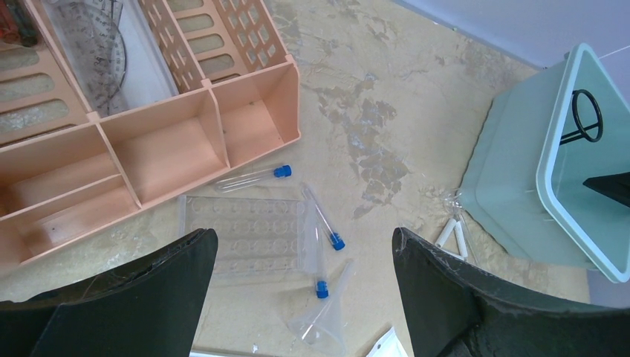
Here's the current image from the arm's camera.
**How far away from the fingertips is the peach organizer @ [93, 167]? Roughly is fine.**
Roughly 222 millimeters

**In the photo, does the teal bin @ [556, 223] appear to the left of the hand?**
No

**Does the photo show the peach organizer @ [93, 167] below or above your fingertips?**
Above

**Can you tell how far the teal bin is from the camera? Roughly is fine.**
Roughly 371 millimeters

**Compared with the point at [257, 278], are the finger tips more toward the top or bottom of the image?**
Top

